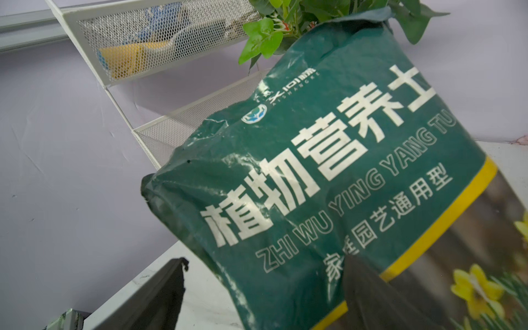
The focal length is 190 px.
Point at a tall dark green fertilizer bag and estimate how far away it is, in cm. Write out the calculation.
Pixel: (332, 182)
Opposite edges: (235, 304), (473, 141)
Size in the image = √((473 − 235)² + (304 − 141)²) = 288 px
Actual size ≈ 14.0 cm
Distance from the camera = focal length × actual size ÷ size in the image = 190 × 14.0 ÷ 288 = 9.2 cm
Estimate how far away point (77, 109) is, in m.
0.30
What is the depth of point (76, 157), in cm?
31.3
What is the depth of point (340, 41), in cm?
12.5
